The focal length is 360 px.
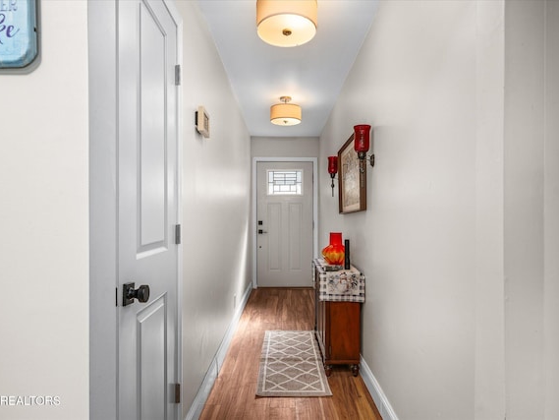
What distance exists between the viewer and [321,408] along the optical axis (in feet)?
7.09

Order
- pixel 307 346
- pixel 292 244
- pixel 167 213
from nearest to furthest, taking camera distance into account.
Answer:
1. pixel 167 213
2. pixel 307 346
3. pixel 292 244

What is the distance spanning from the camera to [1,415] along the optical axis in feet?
3.13

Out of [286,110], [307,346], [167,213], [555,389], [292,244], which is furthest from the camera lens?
[292,244]

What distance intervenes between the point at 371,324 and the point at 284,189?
12.2 feet

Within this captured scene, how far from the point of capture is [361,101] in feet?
8.99

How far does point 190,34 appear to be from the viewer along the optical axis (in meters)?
1.99

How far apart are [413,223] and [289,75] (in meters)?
2.17

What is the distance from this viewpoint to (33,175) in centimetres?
95

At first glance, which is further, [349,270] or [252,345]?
[252,345]

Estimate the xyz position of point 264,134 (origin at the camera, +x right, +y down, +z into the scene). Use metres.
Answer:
(-0.23, -1.18, 5.62)

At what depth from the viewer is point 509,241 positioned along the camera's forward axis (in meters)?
0.89

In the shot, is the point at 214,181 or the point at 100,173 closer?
the point at 100,173

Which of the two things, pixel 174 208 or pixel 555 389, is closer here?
pixel 555 389

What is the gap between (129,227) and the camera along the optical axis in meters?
1.16

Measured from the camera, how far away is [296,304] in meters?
4.73

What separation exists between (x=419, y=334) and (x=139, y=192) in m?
1.31

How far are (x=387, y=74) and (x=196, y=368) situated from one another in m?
2.02

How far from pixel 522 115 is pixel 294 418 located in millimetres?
1920

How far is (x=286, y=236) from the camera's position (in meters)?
5.80

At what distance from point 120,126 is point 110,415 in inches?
33.0

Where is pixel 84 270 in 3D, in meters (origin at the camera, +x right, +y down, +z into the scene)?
(-0.51, 0.16, 0.95)

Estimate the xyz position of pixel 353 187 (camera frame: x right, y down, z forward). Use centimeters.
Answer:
(59, -18, 287)
